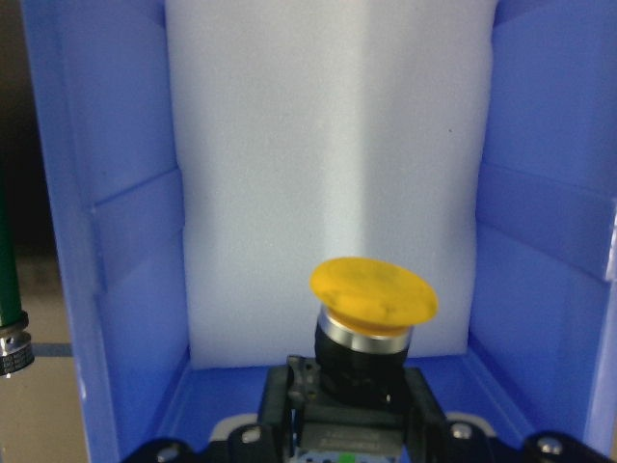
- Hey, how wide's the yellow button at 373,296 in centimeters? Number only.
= 4.2
